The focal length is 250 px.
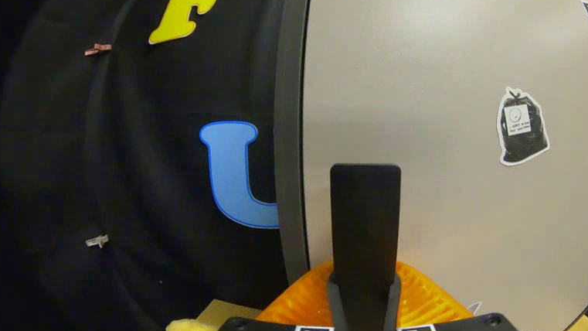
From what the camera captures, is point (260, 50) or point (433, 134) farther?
point (260, 50)

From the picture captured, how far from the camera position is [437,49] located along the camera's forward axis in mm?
116

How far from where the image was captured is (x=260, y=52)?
1.905 feet

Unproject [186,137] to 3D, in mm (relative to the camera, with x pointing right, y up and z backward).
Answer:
(-291, 79, -631)

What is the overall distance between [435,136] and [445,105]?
0.072ft

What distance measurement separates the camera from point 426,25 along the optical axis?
4.54 inches

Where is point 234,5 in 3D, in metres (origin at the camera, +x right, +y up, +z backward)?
(-0.212, 0.507, -0.576)

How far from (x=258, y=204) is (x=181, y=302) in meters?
0.58

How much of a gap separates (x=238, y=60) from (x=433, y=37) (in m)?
0.57

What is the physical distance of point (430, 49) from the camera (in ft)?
0.39

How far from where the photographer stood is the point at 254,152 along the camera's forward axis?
1.993ft

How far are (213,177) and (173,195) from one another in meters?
0.15

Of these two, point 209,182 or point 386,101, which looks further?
point 209,182

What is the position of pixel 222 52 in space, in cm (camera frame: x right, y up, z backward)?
(-21.0, 32.7, -59.4)

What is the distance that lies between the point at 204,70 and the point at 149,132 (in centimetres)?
25.3

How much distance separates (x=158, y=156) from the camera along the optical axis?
0.65 m

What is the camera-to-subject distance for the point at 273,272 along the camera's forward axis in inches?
25.19

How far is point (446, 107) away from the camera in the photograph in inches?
4.73

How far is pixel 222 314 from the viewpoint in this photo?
601 mm

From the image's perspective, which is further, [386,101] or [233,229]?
[233,229]

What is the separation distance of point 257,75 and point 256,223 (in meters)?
0.41
